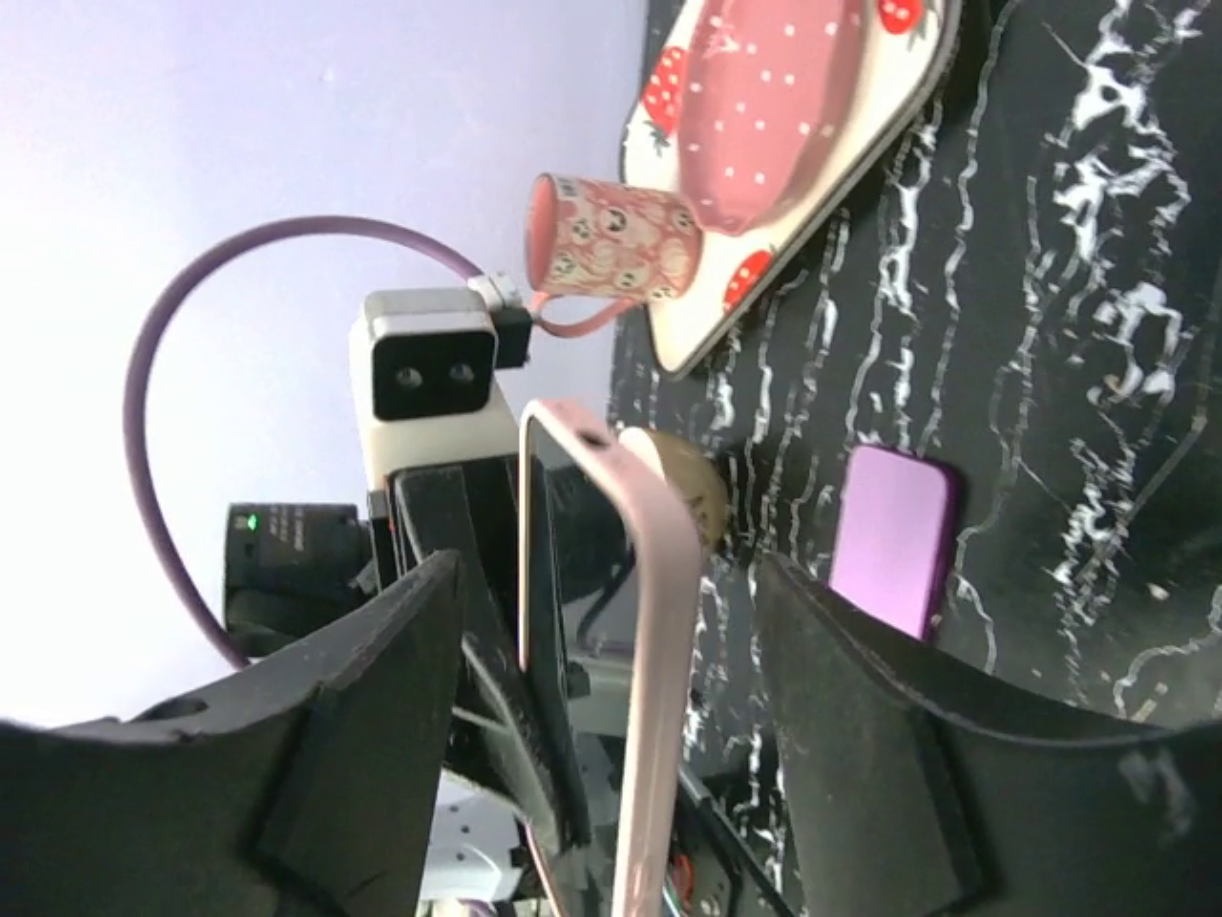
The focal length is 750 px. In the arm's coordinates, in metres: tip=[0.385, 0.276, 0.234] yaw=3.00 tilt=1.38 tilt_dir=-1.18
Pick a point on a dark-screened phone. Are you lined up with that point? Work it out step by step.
Dark-screened phone: pixel (543, 631)
Where the gripper would land if lowered vertically: right of the picture
Gap right in the picture ~ -0.053 m
Gap up in the picture ~ -0.018 m
Picture right, in the arm's axes = (cos(yaw), sin(yaw)) = (cos(3.00), sin(3.00)) = (-0.990, 0.141)
Picture up, in the arm's axes = (-sin(yaw), cos(yaw)) = (-0.141, -0.990)
Move = gap right * picture right + gap up * picture up = -0.053 * (-0.990, 0.141) + (-0.018) * (-0.141, -0.990) = (0.055, 0.010) m
Goal = tip + move = (0.385, 0.276) + (0.055, 0.010) = (0.440, 0.286) m
Length of the move = sqrt(0.055**2 + 0.010**2) = 0.056 m
Lined up (within 0.02 m)? 0.056 >= 0.02, so no
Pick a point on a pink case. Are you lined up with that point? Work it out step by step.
Pink case: pixel (659, 669)
Where the gripper would land if lowered vertically: right of the picture
Gap right in the picture ~ 0.012 m, after correcting for the viewing angle (in raw pixels, the point is left of the landing spot)
Gap up in the picture ~ -0.020 m
Picture right, in the arm's axes = (cos(yaw), sin(yaw)) = (cos(3.00), sin(3.00)) = (-0.990, 0.141)
Picture up, in the arm's axes = (-sin(yaw), cos(yaw)) = (-0.141, -0.990)
Move = gap right * picture right + gap up * picture up = 0.012 * (-0.990, 0.141) + (-0.020) * (-0.141, -0.990) = (-0.009, 0.021) m
Goal = tip + move = (0.385, 0.276) + (-0.009, 0.021) = (0.376, 0.297) m
Length of the move = sqrt((-0.009)**2 + 0.021**2) = 0.023 m
Lined up (within 0.02 m)? 0.023 >= 0.02, so no
